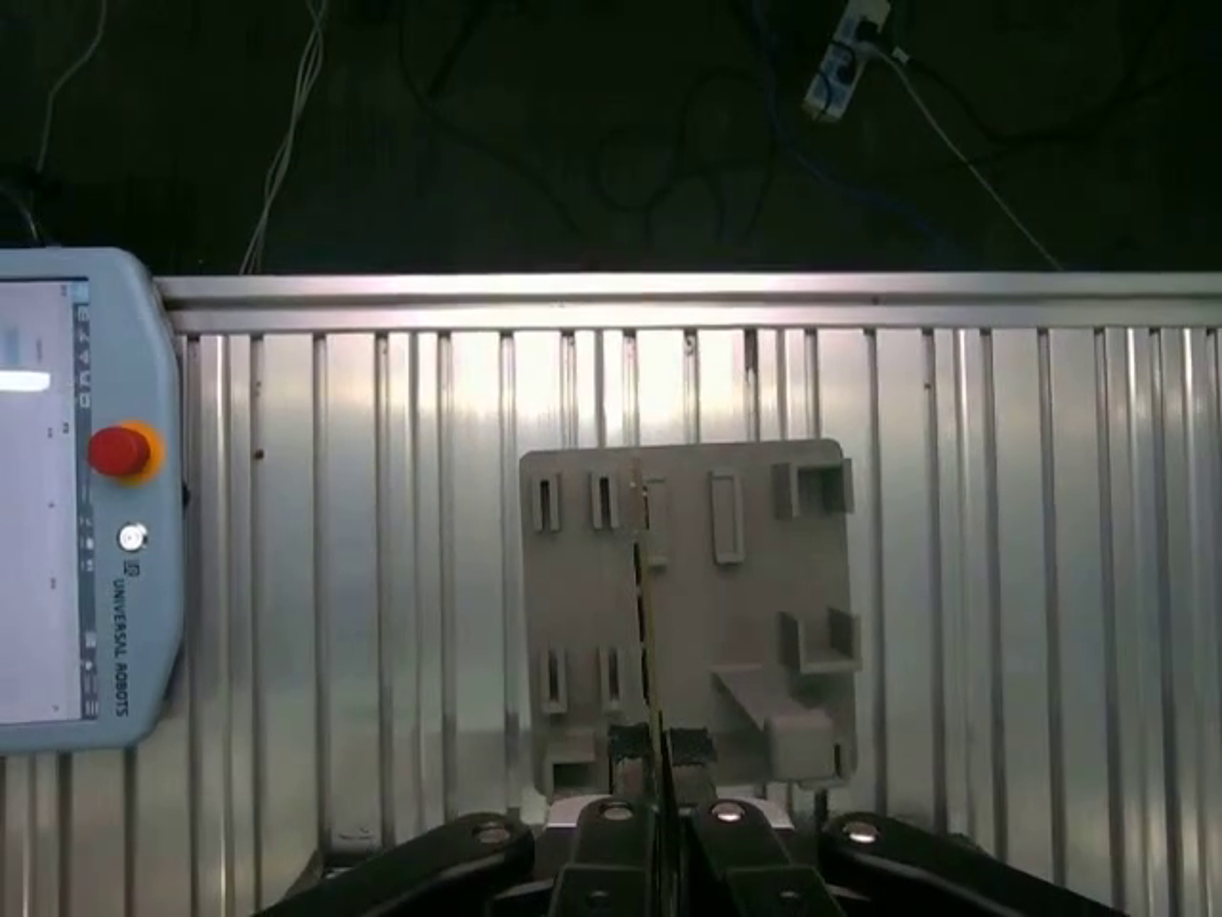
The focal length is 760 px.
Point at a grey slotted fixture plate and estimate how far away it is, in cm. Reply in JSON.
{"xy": [757, 631], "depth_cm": 47.8}
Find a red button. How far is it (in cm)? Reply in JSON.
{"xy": [121, 449], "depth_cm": 42.1}
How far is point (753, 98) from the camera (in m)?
1.321
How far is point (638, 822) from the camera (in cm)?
11.0
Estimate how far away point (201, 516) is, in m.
0.474
